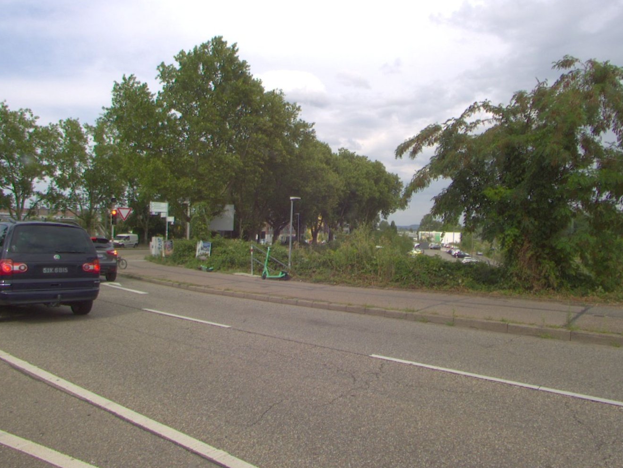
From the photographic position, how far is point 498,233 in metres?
12.1

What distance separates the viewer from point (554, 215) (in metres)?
11.7

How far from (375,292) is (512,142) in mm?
5144

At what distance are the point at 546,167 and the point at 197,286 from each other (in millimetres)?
10338

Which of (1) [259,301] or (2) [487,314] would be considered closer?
(2) [487,314]

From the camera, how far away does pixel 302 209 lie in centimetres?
6318

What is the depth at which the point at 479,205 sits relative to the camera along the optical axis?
1308 cm

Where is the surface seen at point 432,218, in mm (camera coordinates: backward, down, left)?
(-13630, -440, -3561)

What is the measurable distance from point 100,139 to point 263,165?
1179 inches

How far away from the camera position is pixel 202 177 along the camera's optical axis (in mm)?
45892

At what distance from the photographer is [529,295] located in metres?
11.5

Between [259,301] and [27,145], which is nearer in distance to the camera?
[259,301]

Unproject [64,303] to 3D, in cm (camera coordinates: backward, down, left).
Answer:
(-891, 128, 473)

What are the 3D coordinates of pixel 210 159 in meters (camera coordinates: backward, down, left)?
(-44.31, -6.82, 9.60)

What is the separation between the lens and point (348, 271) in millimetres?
15690

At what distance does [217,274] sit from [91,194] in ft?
198

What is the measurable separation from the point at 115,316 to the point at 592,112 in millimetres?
10043

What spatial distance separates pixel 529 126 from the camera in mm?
12047

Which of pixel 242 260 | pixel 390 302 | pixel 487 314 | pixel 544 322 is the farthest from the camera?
pixel 242 260

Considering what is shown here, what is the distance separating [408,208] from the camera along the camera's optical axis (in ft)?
42.9

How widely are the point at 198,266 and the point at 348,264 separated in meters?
8.79

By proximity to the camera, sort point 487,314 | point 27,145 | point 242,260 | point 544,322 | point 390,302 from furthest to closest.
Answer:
point 27,145
point 242,260
point 390,302
point 487,314
point 544,322

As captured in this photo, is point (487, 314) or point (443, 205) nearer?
point (487, 314)
